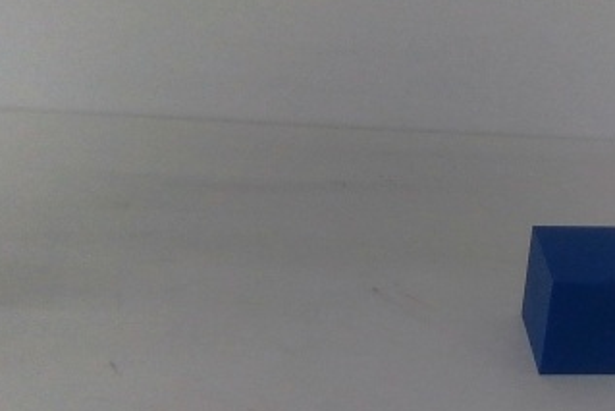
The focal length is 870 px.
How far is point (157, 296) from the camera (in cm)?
43.6
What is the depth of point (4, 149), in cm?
55.5
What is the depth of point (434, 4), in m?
0.61
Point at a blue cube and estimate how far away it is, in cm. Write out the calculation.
Location: (592, 300)
Opposite edges: (595, 226), (595, 373)
Size in the image = 373 - 226 = 147 px
Physical size ≈ 6.9 cm
Distance from the camera = focal length * physical size / size in the image = 870 * 6.9 / 147 = 40.8 cm
